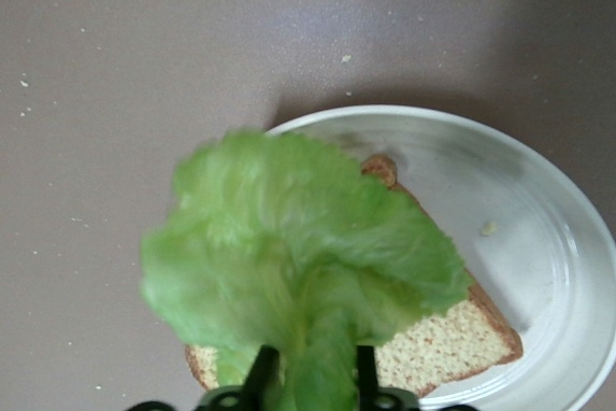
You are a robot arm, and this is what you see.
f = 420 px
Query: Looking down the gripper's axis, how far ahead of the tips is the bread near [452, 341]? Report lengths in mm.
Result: 27
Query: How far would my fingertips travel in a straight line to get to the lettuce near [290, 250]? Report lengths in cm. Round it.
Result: 6
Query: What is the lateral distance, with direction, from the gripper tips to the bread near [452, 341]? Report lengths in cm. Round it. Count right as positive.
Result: 6
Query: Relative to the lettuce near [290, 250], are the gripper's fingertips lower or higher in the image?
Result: lower
